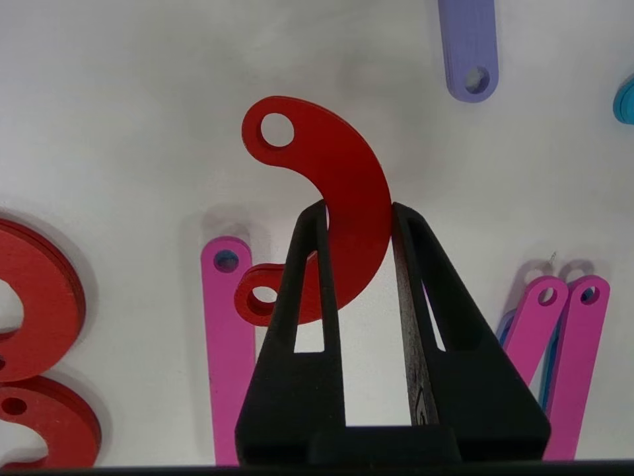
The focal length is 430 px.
Of point [56, 114] and the red curve located at [334, 198], the more distant from the viewpoint is point [56, 114].
The segment joining point [154, 126] and the red curve located at [334, 198] has a length of 7.9 centimetres.
Out of point [6, 193] and point [148, 447], the one further from the camera is point [148, 447].
Point [154, 126] appears at a camera distance of 15.9 centimetres.
Relative to the camera, point [377, 86] sits at a depth of 16.2 centimetres.
Point [446, 364] has a depth from the camera of 7.6 centimetres.
